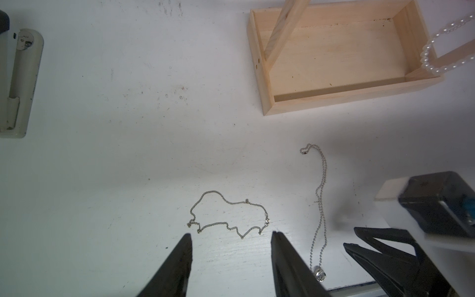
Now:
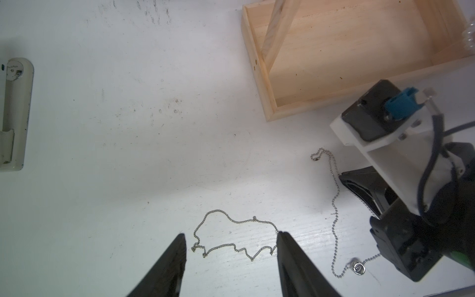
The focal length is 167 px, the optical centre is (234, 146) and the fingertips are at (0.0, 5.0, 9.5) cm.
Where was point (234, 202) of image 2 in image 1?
[230, 185]
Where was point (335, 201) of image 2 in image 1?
[318, 190]
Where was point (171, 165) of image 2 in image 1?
[173, 147]
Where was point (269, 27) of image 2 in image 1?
[274, 31]
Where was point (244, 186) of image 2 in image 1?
[239, 172]
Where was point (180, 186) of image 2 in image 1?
[180, 167]
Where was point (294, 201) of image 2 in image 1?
[282, 188]
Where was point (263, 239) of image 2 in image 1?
[253, 220]
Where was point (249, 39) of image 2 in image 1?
[254, 40]
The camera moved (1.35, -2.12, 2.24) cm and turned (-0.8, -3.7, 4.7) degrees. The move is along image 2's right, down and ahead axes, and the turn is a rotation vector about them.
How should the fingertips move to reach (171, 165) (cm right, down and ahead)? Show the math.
Match in image 1: (173, 147)
Lens distortion: small
Without the rotation = (173, 147) rotated by (0.8, 3.7, -4.7) degrees = (185, 149)
Disparity in y = 149 - 165 = -16 px
Pixels from centre = 149 - 146 = 3 px
Depth = (focal length · move down - pixels from centre · move ahead) / disparity = (167 · (-2.12) - 3 · 2.24) / (-16) = (-354.04 - 6.72) / (-16) = -360.76 / (-16) = 22.5 cm
Right of the camera ≈ -8.5 cm
Down from the camera ≈ 2.4 cm
Offset = (right, down, depth) - fingertips = (-8.5, 2.4, 22.5) - (0.0, 5.0, 9.5) = (-8.5, -2.6, 13.0) cm
Between the fingers? no
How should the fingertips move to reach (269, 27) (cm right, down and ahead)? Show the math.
Match in image 1: (274, 31)
Lens distortion: small
Without the rotation = (274, 31) rotated by (0.8, 3.7, -4.7) degrees = (276, 22)
Disparity in x = 276 - 269 = 7 px, too small to triangulate
Depth by eye ≈ 18.0 cm
Right of the camera ≈ 3.8 cm
Down from the camera ≈ -12.0 cm
Offset = (right, down, depth) - fingertips = (3.8, -12.0, 18.0) - (0.0, 5.0, 9.5) = (3.8, -17.0, 8.5) cm
Between the fingers? no
